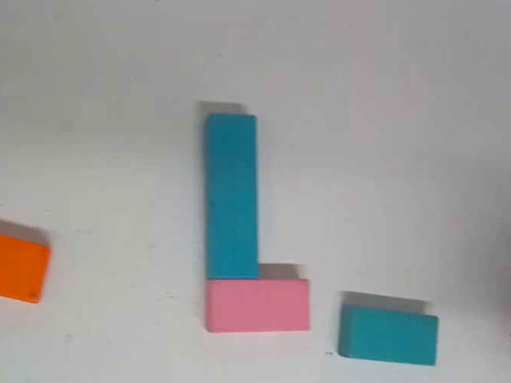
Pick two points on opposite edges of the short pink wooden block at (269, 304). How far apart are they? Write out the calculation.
Physical size ~ 6.0 cm
Opposite edges: (206, 306), (308, 304)
Size in the image = sqrt((308 - 206)**2 + (306 - 304)**2) = 102 px
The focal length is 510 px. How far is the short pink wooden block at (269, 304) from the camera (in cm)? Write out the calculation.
Distance from the camera = focal length * physical size / size in the image = 510 * 6.0 / 102 = 30.0 cm
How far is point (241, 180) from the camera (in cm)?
29.6
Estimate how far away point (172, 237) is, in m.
0.30
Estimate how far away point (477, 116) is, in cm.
35.3
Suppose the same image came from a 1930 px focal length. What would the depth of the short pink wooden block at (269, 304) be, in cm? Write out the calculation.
Distance from the camera = focal length * physical size / size in the image = 1930 * 6.0 / 102 = 113.5 cm
